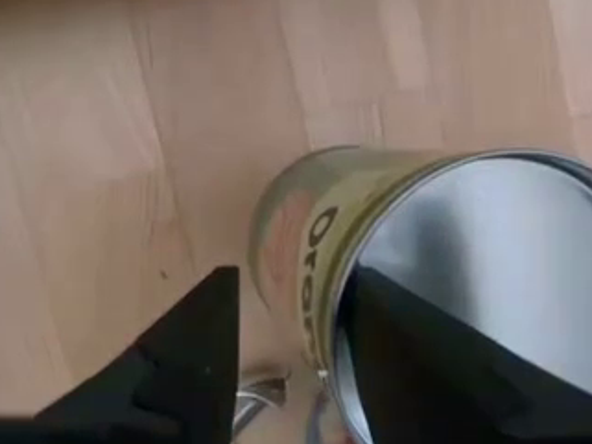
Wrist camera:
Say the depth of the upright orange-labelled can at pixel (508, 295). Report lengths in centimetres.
11.7
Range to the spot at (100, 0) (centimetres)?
17.7
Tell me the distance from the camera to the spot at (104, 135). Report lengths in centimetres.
18.3
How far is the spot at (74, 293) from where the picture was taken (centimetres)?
18.8
